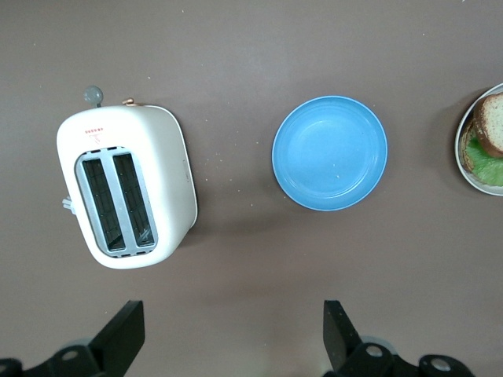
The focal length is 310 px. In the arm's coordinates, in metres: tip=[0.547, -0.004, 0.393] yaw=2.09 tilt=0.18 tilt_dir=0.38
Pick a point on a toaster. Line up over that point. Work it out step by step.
Toaster: pixel (131, 200)
Spot straight below the gripper: (253, 167)
Error right in the picture ≈ -0.169 m
Error up in the picture ≈ -0.019 m
Picture right, in the arm's axes = (cos(yaw), sin(yaw)) = (cos(2.09), sin(2.09)) = (-0.496, 0.868)
Picture up, in the arm's axes = (-sin(yaw), cos(yaw)) = (-0.868, -0.496)
Move = error right × picture right + error up × picture up = -0.169 × (-0.496, 0.868) + (-0.019) × (-0.868, -0.496) = (0.100, -0.137) m
New position = tip + move = (0.547, -0.004) + (0.100, -0.137) = (0.647, -0.141) m
Length of the move = √(0.100² + (-0.137)²) = 0.170 m
Lined up already (within 0.02 m)? 0.170 ≥ 0.02, so no
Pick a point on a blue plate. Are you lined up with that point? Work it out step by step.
Blue plate: pixel (331, 145)
Spot straight below the gripper: (253, 167)
Error right in the picture ≈ 0.139 m
Error up in the picture ≈ 0.037 m
Picture right, in the arm's axes = (cos(yaw), sin(yaw)) = (cos(2.09), sin(2.09)) = (-0.496, 0.868)
Picture up, in the arm's axes = (-sin(yaw), cos(yaw)) = (-0.868, -0.496)
Move = error right × picture right + error up × picture up = 0.139 × (-0.496, 0.868) + 0.037 × (-0.868, -0.496) = (-0.101, 0.102) m
New position = tip + move = (0.547, -0.004) + (-0.101, 0.102) = (0.446, 0.098) m
Length of the move = √((-0.101)² + 0.102²) = 0.144 m
Lined up (within 0.02 m)? 0.144 ≥ 0.02, so no
